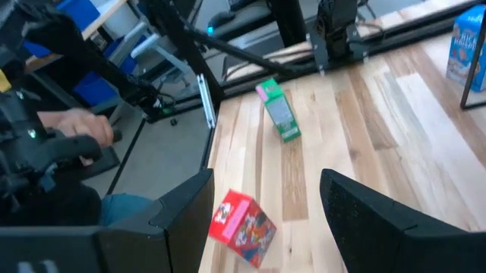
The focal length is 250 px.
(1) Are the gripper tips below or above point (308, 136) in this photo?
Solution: below
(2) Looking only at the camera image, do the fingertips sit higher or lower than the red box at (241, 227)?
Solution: higher
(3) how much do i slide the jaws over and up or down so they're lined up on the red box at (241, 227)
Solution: 1.6 cm to the left, 17.8 cm down
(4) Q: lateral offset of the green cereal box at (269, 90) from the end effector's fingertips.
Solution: 3.7 cm to the right
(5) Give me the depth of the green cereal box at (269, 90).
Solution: 49.6 cm
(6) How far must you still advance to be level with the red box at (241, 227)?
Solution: 17.6 cm
